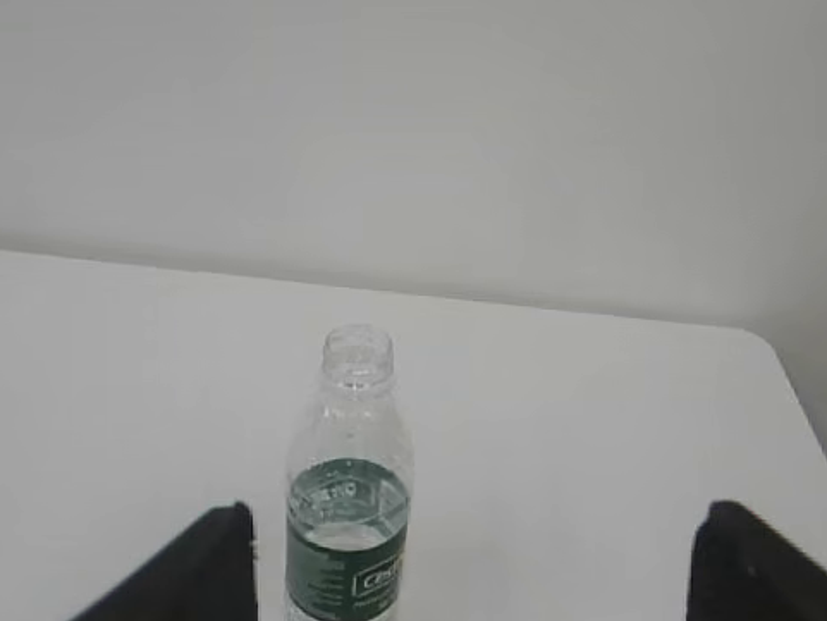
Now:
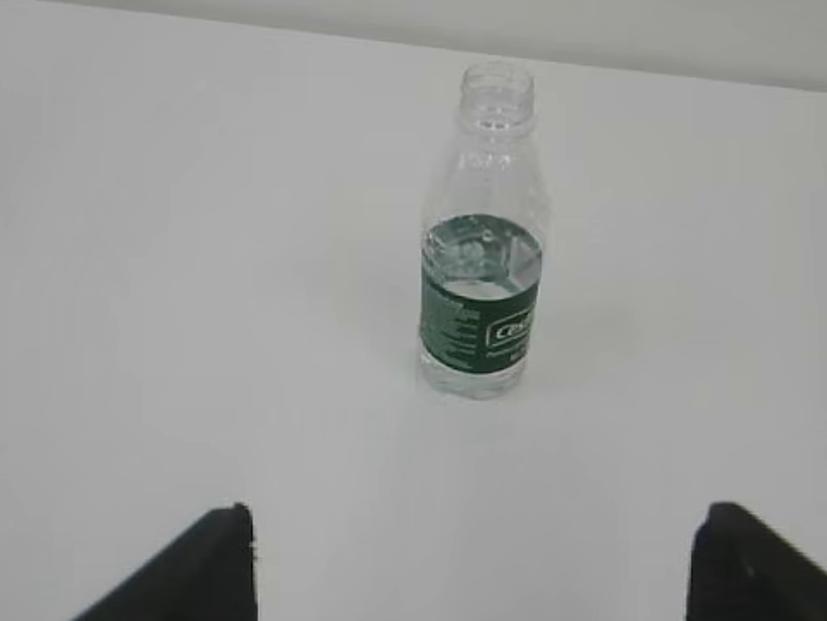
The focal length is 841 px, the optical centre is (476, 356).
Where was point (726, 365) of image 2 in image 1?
[600, 598]
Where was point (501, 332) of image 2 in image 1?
[368, 581]
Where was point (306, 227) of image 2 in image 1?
[173, 467]
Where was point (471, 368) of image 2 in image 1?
[339, 620]
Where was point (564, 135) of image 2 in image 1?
[438, 366]
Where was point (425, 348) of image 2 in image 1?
[292, 600]
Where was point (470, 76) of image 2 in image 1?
[331, 338]
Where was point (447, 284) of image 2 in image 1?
[313, 533]
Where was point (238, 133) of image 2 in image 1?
[107, 370]
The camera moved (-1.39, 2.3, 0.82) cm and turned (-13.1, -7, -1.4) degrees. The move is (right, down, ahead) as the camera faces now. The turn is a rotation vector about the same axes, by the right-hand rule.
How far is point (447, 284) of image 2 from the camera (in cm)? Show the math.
Same point in image 1: (313, 533)
Lens distortion: small
With the camera's turn undone = (313, 533) rotated by (13.1, 7, 1.4) degrees = (419, 334)
Parallax in y = 334 - 284 = 50 px
Pixels from centre = 334 - 356 = -22 px
Depth = (focal length · move down - pixels from centre · move ahead) / parallax = (841 · 2.3 - (-22) · 0.82) / 50 = (1934.3 - (-18.04)) / 50 = 1952.34 / 50 = 39.0 cm
